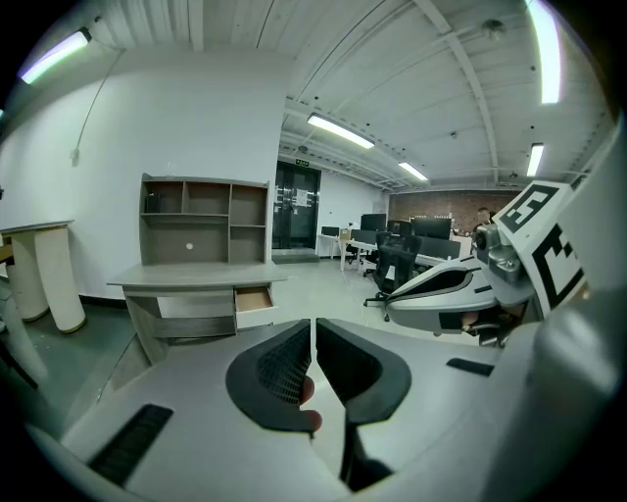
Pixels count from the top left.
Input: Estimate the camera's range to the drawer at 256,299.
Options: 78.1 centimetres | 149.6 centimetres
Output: 78.1 centimetres
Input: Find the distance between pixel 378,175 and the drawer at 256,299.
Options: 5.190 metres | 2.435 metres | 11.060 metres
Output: 5.190 metres
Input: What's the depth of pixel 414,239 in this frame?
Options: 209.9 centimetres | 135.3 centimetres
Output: 135.3 centimetres
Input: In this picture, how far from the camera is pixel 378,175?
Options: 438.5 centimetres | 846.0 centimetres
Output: 438.5 centimetres
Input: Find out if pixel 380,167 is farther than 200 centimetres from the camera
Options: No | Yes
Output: Yes
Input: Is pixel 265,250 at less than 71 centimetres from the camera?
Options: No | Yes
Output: No
